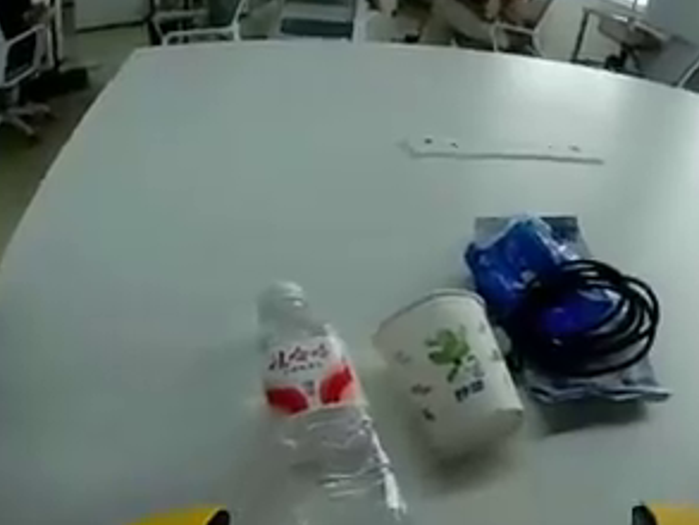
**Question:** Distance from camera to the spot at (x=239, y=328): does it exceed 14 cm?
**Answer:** yes

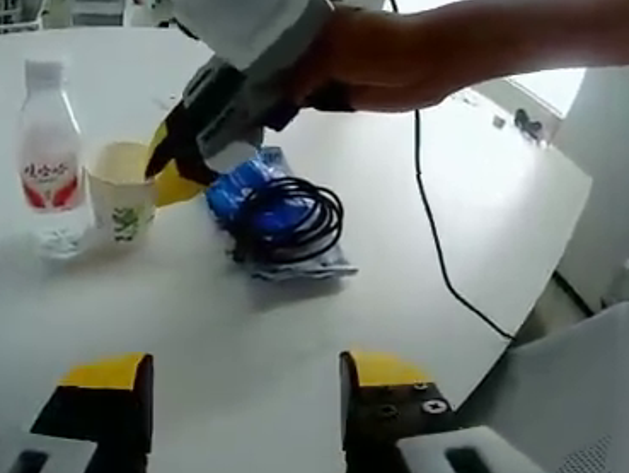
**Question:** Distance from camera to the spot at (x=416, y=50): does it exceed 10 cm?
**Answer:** yes

